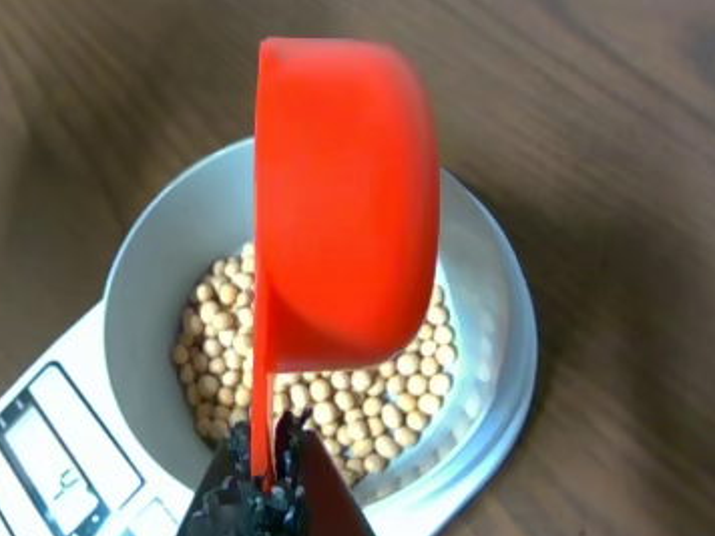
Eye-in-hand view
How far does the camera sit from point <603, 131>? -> 0.297 m.
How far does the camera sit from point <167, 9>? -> 0.360 m.
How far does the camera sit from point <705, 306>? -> 0.262 m.
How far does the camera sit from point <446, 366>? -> 0.214 m.
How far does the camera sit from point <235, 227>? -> 0.229 m.
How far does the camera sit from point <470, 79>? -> 0.316 m.
